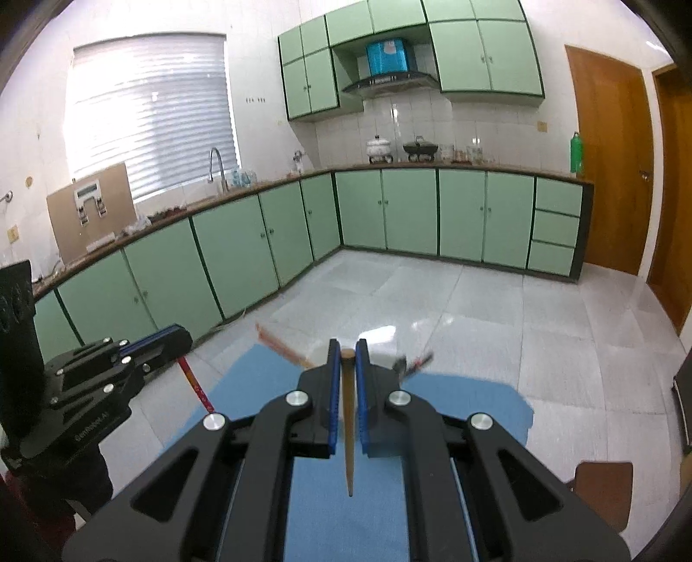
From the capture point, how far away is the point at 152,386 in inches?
41.61

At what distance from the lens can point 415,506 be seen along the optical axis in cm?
4.3

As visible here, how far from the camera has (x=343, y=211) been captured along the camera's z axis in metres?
2.243

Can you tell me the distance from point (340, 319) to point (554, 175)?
163.9 cm

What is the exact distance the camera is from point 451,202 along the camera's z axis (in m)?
1.706

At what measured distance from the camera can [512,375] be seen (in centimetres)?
93.2

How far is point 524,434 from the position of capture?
0.304m

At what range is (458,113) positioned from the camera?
1.725 m

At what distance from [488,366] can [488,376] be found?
6.2 centimetres

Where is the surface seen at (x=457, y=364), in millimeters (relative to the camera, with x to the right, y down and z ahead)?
(487, 360, 1063)

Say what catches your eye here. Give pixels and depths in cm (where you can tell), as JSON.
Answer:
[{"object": "plain wooden chopstick", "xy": [348, 432]}, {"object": "blue mat", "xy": [474, 407], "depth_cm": 37.0}, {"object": "brown stool", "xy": [601, 488]}]

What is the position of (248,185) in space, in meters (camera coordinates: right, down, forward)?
(-0.788, -0.780, 1.918)

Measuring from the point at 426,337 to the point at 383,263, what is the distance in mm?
910

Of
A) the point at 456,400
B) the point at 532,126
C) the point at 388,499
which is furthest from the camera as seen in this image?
the point at 532,126

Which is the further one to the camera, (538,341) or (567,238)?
(567,238)

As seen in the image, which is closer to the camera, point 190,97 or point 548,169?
point 190,97

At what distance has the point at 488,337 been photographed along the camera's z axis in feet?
3.841

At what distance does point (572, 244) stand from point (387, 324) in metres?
1.395
